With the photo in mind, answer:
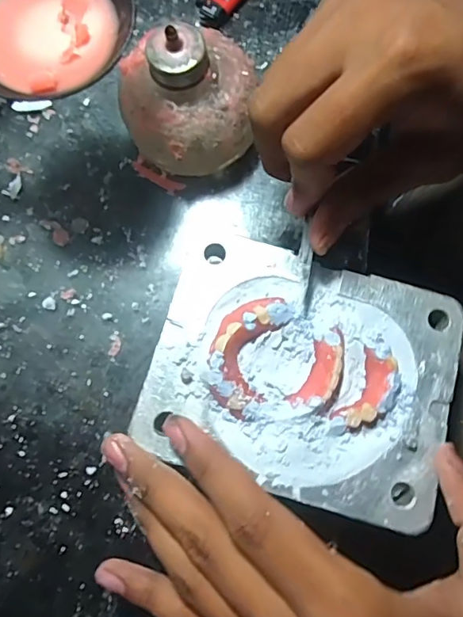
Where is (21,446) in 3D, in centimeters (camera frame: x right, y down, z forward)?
(-10.9, 7.1, 26.3)

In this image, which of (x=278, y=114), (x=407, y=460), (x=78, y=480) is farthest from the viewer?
(x=78, y=480)

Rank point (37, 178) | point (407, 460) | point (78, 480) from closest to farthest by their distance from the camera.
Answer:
point (407, 460)
point (78, 480)
point (37, 178)

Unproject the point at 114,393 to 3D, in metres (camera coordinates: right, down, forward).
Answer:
(-0.063, 0.045, 0.268)

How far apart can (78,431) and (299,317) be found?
0.433ft

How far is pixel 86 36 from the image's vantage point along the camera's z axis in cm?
19.0

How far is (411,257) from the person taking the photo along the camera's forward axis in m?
0.332

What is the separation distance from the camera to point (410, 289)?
0.789 ft

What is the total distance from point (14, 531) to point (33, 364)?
0.268 ft

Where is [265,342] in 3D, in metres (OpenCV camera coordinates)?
(0.017, 0.016, 0.236)

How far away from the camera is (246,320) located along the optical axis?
8.95 inches

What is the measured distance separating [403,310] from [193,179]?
13.9 centimetres

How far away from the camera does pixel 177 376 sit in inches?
8.93

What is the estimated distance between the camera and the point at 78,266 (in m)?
0.277

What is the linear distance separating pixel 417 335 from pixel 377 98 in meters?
0.122

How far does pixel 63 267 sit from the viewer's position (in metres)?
0.278

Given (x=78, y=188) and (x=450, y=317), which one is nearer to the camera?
(x=450, y=317)

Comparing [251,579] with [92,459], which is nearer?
[251,579]

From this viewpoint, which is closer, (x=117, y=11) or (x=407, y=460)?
(x=117, y=11)

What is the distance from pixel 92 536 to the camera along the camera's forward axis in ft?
0.840

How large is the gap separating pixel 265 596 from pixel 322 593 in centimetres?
2.4

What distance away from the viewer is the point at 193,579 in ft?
0.667

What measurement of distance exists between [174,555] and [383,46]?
0.680 feet
